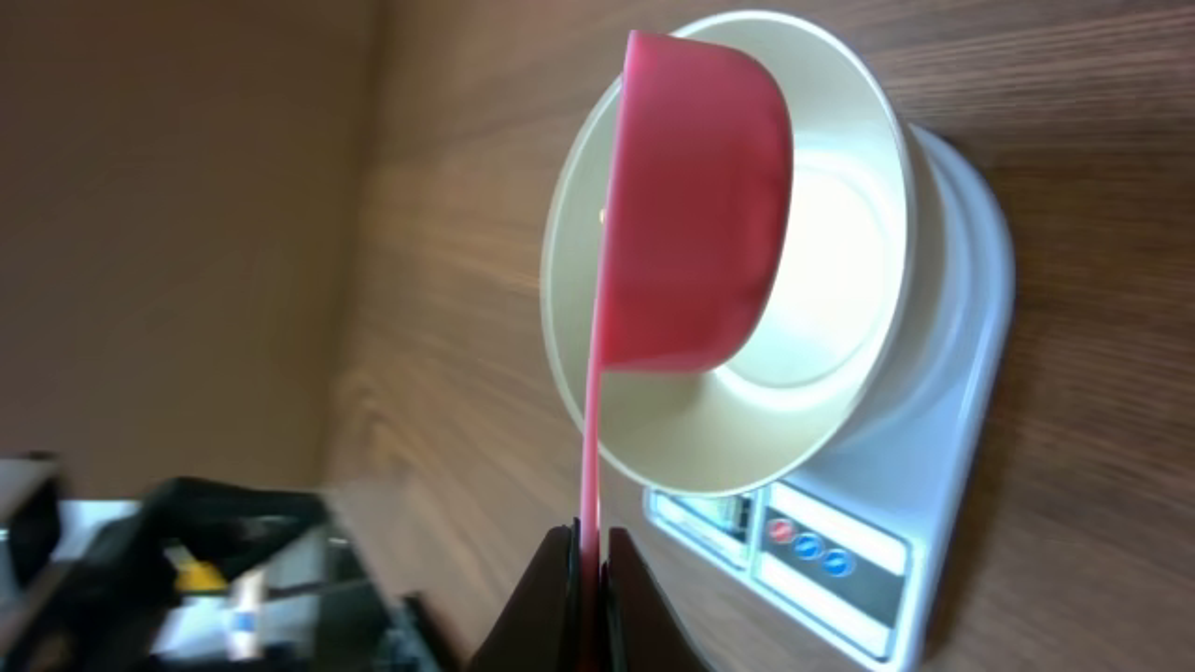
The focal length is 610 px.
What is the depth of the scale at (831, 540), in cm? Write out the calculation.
Physical size ~ 17.8 cm
Opposite edges: (767, 598), (1013, 258)
Apparent size = sqrt((1013 - 767)**2 + (598 - 258)**2) = 420 px
Distance from the camera = focal length * physical size / apparent size = 610 * 17.8 / 420 = 25.9 cm
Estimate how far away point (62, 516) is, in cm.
25.5
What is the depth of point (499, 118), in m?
0.547
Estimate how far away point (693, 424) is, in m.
0.262
